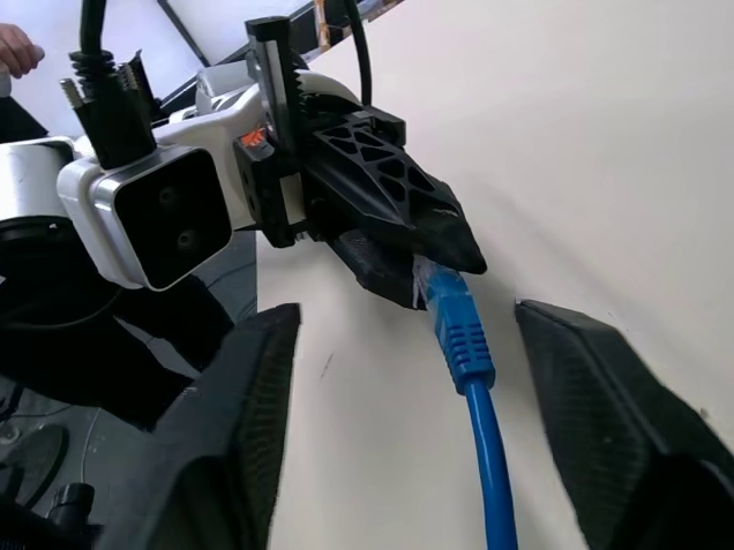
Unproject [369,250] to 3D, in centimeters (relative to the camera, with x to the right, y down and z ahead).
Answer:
(0.1, -0.8, 15.4)

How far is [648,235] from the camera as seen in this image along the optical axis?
7.52 inches

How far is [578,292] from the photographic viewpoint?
0.19 metres

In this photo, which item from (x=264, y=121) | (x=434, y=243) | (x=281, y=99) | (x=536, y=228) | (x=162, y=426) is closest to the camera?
(x=162, y=426)

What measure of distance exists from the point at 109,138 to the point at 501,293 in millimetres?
167

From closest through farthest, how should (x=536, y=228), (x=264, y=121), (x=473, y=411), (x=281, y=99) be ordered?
1. (x=473, y=411)
2. (x=281, y=99)
3. (x=264, y=121)
4. (x=536, y=228)

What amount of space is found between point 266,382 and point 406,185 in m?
0.08

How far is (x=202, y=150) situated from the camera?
0.513 ft

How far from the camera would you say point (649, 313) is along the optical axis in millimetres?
170

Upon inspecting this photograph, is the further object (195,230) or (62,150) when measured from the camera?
(62,150)

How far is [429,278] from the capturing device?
0.411ft

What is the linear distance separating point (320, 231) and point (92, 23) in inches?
3.90

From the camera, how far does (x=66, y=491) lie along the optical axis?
0.65m

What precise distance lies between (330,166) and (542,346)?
9.3 cm

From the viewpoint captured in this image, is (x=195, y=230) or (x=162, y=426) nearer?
(x=162, y=426)

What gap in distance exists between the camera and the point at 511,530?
8.4 centimetres

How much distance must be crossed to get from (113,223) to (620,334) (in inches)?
5.66

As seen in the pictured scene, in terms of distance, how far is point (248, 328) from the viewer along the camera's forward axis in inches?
3.25

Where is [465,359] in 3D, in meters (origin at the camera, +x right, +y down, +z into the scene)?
(0.024, 0.020, 0.110)

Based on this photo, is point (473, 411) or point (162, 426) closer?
point (162, 426)

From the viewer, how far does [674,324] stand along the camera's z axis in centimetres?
16.4

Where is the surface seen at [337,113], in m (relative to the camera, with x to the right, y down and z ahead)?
(-0.012, -0.064, 0.180)
